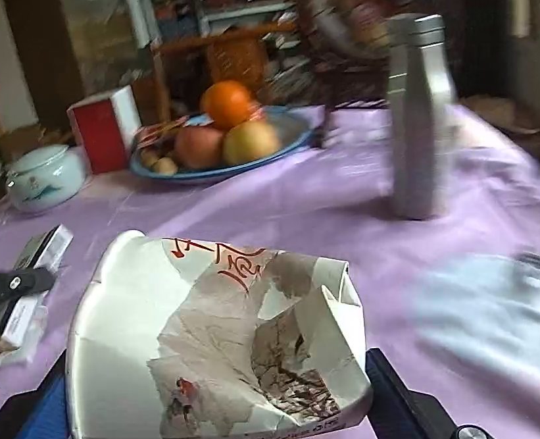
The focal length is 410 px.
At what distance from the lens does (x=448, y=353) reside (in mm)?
255

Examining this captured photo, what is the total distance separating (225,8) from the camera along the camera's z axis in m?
4.80

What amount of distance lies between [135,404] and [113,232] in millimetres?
426

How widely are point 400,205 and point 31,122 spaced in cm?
263.7

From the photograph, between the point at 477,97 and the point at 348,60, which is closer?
the point at 348,60

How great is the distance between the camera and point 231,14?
4826mm

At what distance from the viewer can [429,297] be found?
31.0 cm

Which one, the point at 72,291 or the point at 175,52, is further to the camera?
the point at 175,52

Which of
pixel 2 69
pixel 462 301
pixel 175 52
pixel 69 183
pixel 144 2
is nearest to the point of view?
pixel 462 301

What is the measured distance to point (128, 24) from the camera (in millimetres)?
3108

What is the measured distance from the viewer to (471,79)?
1609mm

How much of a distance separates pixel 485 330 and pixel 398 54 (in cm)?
26.3

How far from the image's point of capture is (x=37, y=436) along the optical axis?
0.07 m

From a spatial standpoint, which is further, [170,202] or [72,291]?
[170,202]

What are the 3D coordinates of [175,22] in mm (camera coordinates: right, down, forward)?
(-1198, -2688, 4903)

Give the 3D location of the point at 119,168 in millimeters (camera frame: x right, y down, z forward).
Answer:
(-272, -97, 699)

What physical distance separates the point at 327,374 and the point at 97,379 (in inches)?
2.38

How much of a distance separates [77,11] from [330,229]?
2.58 m

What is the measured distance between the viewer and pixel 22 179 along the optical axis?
559mm

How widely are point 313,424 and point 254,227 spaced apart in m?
0.36

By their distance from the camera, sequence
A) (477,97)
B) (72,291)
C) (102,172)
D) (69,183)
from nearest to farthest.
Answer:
(72,291)
(69,183)
(102,172)
(477,97)

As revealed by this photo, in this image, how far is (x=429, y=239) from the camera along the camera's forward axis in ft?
1.25

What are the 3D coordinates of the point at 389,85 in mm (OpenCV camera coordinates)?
(124, -137, 387)
